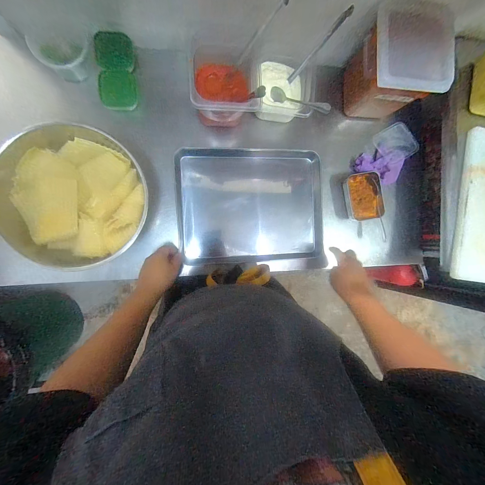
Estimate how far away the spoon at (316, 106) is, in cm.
57.6
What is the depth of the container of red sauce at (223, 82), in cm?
56.1
